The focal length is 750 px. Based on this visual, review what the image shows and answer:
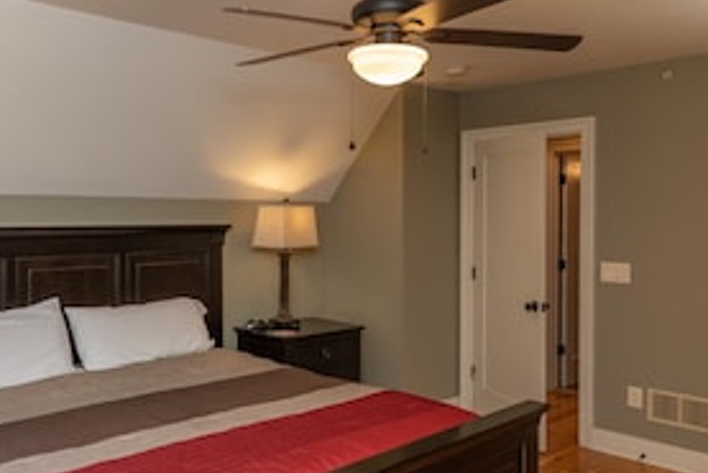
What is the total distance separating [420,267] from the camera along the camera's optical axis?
495 centimetres

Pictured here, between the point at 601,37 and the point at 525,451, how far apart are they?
6.65 feet

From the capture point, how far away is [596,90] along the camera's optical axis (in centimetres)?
466

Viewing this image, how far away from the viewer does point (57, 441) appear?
235 centimetres

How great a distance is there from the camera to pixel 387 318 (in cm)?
489

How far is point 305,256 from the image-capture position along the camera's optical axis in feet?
16.9

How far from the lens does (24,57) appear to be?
3097 millimetres

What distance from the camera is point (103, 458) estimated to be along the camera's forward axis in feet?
7.24

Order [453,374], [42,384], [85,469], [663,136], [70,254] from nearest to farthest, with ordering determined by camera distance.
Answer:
1. [85,469]
2. [42,384]
3. [70,254]
4. [663,136]
5. [453,374]

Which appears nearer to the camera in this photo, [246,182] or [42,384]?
[42,384]

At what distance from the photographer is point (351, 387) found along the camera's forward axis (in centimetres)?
322

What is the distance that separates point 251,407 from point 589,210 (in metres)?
2.70

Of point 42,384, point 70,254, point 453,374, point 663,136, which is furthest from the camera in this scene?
point 453,374

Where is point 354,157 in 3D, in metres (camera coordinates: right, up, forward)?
(-0.03, 0.52, 5.07)

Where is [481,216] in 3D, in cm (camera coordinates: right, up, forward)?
(83, 12, 523)

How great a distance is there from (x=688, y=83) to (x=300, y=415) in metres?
2.91

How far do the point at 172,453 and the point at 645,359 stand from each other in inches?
124

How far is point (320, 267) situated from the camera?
17.1 feet

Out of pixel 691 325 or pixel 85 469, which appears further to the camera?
pixel 691 325

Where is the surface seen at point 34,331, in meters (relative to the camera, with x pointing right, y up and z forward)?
(-1.47, -0.44, 3.29)

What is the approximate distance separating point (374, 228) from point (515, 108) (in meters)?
1.17

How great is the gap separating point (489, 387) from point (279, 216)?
1.93m

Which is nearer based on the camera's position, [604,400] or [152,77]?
[152,77]
